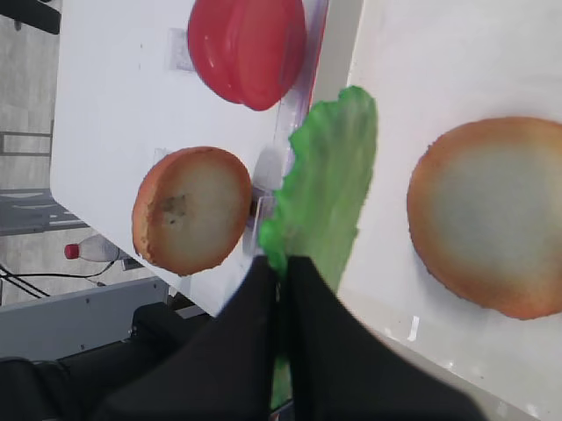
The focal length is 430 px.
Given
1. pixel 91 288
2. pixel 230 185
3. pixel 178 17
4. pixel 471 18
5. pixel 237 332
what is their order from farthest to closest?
pixel 91 288, pixel 178 17, pixel 230 185, pixel 471 18, pixel 237 332

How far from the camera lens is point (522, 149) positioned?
0.20m

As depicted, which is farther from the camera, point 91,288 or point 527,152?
point 91,288

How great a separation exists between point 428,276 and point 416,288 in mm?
11

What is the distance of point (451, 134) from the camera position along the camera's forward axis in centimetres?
22.4

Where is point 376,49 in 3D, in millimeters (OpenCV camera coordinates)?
(59, -94, 273)

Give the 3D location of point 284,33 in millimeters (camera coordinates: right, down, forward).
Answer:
(0, -102, 269)

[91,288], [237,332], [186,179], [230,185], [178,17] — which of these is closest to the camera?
[237,332]

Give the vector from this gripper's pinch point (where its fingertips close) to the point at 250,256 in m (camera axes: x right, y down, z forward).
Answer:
(-0.027, 0.024, 0.229)

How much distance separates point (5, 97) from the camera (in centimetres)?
283.2

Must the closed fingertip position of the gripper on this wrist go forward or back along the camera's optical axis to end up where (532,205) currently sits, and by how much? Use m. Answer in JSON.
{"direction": "forward", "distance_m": 0.077}

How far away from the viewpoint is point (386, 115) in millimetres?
269

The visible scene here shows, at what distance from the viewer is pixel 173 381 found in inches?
2.43

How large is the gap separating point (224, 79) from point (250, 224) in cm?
12.8

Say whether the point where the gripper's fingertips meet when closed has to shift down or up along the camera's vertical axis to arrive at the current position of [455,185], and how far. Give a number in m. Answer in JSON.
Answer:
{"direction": "up", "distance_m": 0.031}

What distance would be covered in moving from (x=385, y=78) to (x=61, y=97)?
480 mm

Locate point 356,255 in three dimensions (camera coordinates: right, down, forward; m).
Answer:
(0.048, 0.039, 0.286)

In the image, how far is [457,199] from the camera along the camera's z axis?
0.22m

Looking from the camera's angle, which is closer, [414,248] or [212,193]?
[414,248]

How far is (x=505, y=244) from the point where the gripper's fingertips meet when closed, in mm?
136

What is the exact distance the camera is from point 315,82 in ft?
0.90

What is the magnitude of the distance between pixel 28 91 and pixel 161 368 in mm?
3030

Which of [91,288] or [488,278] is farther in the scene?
[91,288]

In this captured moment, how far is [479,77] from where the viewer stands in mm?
232

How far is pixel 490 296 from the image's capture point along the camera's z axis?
21.4cm

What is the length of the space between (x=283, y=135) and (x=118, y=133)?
24.6 centimetres

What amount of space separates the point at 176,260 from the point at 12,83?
3056 millimetres
